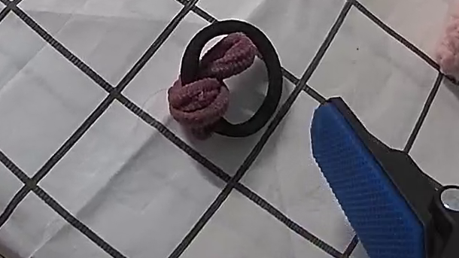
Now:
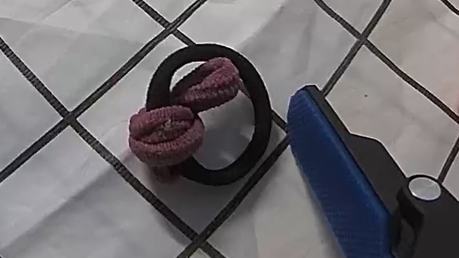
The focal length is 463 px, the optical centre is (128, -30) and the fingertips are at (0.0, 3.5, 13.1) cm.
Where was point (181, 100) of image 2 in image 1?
[209, 72]
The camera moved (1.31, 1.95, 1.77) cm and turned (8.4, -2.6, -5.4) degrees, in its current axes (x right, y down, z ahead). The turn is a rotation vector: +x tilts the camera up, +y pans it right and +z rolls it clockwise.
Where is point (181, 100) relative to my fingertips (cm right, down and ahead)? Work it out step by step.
In image 1: (209, 72)
Lens distortion: small
With the camera's turn undone = (209, 72) rotated by (-8.4, 2.6, 5.4) degrees = (221, 156)
Parallax in y = 156 − 100 = 56 px
Pixels from centre = 156 − (-30) = 186 px
Depth = (focal length × move down − pixels from centre × move ahead) / parallax = (463 × 1.95 − 186 × 1.77) / 56 = (902.85 − 329.22) / 56 = 573.63 / 56 = 10.2 cm
Right of the camera = (x − centre x) × depth / focal length = (181 − 128) × 10.2 / 463 = 1.2 cm
Down from the camera = (y − centre y) × depth / focal length = (100 − (-30)) × 10.2 / 463 = 2.9 cm
Offset = (right, down, depth) − fingertips = (1.2, 2.9, 10.2) − (0.0, 3.5, 13.1) = (1.2, -0.6, -2.9) cm
Between the fingers? maybe
